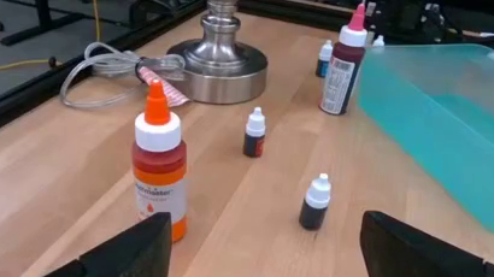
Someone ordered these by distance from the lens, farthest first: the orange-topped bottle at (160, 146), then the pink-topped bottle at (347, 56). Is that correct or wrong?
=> wrong
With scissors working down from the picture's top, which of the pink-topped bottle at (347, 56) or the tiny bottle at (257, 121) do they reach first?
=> the pink-topped bottle
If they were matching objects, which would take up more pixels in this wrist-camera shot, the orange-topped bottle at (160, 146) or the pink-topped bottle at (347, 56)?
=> the orange-topped bottle
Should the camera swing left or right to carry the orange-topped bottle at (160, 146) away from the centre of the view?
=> right
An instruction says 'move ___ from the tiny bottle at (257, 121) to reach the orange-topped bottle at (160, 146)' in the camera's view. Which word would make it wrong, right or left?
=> right
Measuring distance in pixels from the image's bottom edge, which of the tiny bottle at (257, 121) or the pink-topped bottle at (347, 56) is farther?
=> the pink-topped bottle
